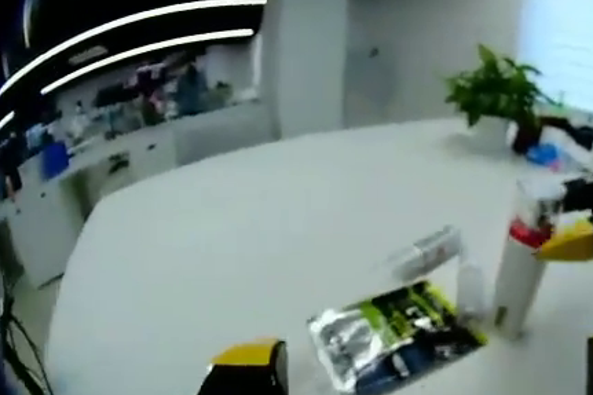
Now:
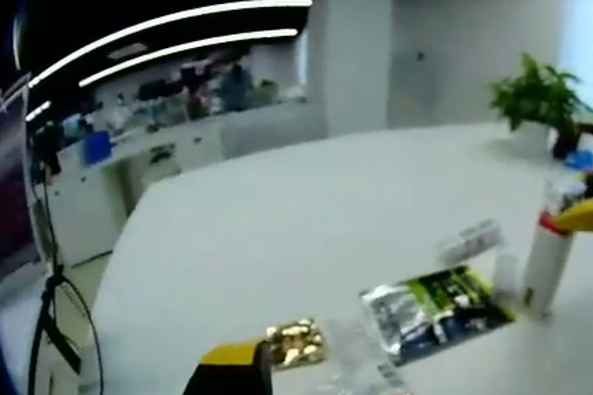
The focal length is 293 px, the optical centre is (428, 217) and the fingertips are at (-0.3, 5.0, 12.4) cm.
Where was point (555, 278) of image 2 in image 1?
[529, 292]
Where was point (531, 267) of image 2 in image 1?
[502, 282]
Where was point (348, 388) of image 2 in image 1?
out of view
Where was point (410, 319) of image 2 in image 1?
[364, 351]
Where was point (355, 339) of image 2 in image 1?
[304, 378]
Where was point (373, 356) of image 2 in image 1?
out of view
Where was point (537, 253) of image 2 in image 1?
[507, 266]
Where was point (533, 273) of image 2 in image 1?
[504, 288]
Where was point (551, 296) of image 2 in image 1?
[525, 312]
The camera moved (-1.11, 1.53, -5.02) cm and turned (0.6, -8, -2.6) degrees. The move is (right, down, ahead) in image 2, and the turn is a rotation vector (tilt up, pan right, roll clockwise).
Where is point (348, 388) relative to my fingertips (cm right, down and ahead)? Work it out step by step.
In image 1: out of view, so can't triangulate
Estimated depth ≈ 23.2 cm
Right of the camera ≈ -7.5 cm
Down from the camera ≈ 16.0 cm
Offset = (right, down, depth) - fingertips = (-7.5, 16.0, 23.2) - (-0.3, 5.0, 12.4) = (-7.2, 11.0, 10.8) cm
Between the fingers? no
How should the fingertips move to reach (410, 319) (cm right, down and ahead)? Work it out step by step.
In image 1: (364, 351)
Lens distortion: too large to triangulate
Estimated depth ≈ 31.4 cm
Right of the camera ≈ -2.0 cm
Down from the camera ≈ 11.5 cm
Offset = (right, down, depth) - fingertips = (-2.0, 11.5, 31.4) - (-0.3, 5.0, 12.4) = (-1.7, 6.5, 19.0) cm
Between the fingers? no
